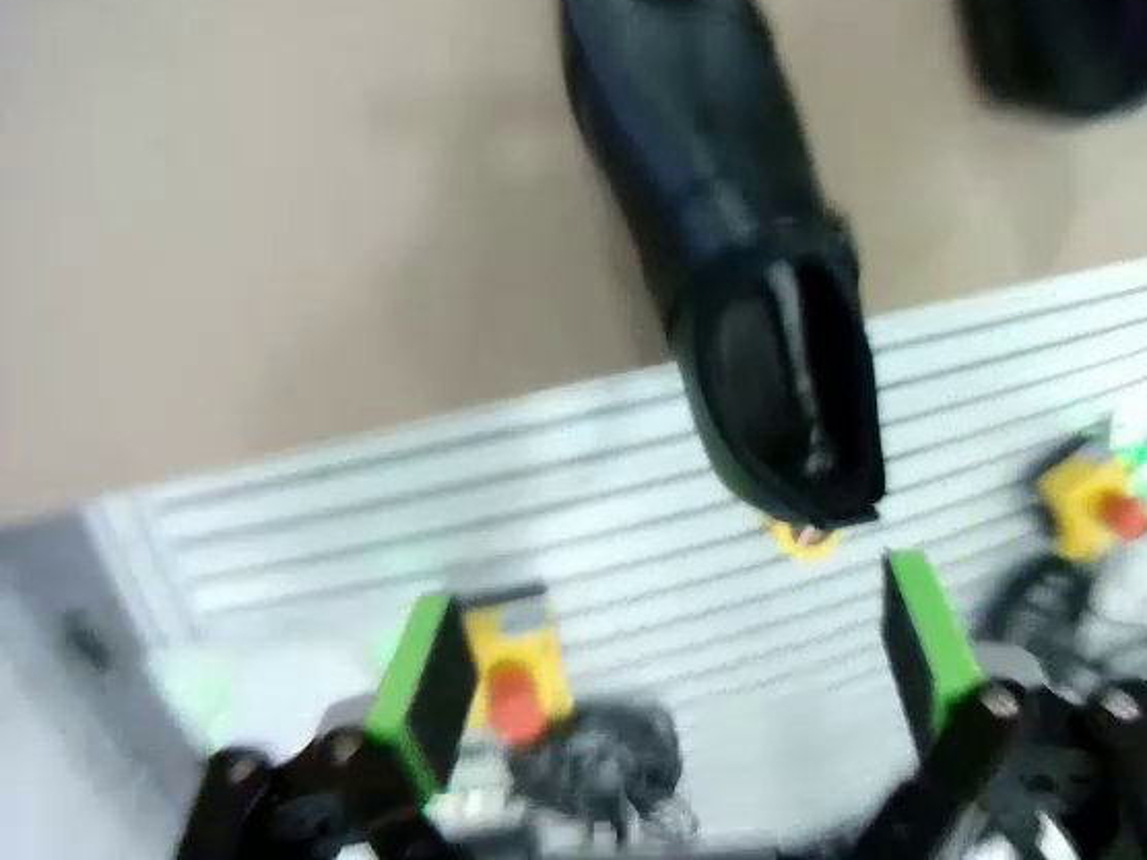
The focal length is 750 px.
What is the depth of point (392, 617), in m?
0.490
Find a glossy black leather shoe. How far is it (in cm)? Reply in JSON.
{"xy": [681, 97], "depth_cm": 24.8}
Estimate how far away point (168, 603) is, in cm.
44.3
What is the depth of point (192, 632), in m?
0.454
